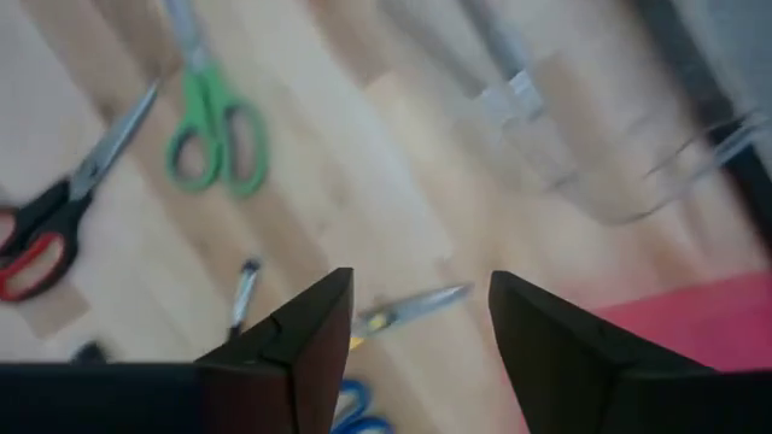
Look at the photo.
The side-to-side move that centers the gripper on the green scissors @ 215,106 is 14 centimetres left.
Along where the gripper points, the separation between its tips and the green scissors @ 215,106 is 22 centimetres.
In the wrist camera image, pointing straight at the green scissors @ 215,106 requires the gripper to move up.
